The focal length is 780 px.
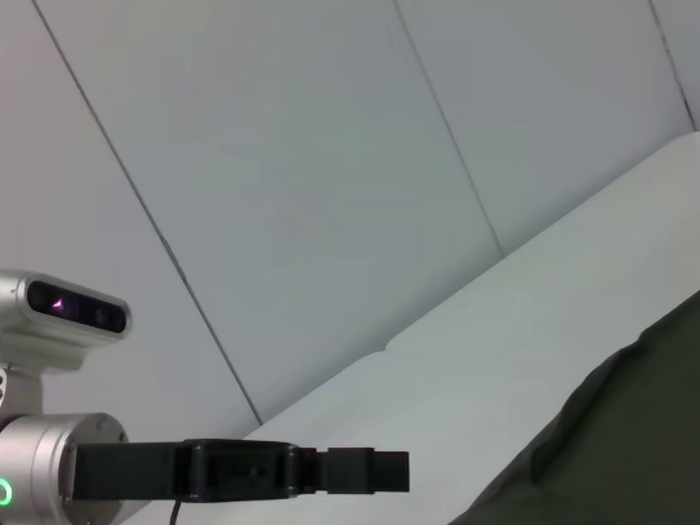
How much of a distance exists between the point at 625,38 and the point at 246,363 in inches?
27.56

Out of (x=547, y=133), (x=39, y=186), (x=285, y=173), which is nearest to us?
(x=39, y=186)

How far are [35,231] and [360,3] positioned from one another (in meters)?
0.45

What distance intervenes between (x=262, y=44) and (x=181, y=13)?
9.3cm

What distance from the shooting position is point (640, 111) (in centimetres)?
112.7

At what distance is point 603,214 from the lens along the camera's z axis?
97.5 cm

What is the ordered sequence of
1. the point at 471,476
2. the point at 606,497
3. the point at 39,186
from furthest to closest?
1. the point at 39,186
2. the point at 471,476
3. the point at 606,497

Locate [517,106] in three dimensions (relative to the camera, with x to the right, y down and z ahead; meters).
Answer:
(0.222, -0.207, 1.033)

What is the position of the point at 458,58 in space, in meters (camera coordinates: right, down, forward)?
(0.137, -0.258, 0.987)

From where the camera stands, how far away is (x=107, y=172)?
31.67 inches

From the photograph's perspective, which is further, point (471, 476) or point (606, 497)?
point (471, 476)

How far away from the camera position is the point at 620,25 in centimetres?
110.1

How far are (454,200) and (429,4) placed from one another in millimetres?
244

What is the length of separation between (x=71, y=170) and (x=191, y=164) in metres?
0.12

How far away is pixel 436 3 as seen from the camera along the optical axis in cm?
96.8

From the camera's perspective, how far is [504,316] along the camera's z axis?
821 mm

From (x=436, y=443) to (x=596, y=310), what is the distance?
0.21 meters

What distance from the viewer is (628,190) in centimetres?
102.7

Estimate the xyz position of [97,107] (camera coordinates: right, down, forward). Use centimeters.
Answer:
(-25.7, -15.8, 79.7)

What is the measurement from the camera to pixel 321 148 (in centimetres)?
90.9

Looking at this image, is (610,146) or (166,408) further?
(610,146)

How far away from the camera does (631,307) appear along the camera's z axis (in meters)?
0.70

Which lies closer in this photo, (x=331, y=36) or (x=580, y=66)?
(x=331, y=36)
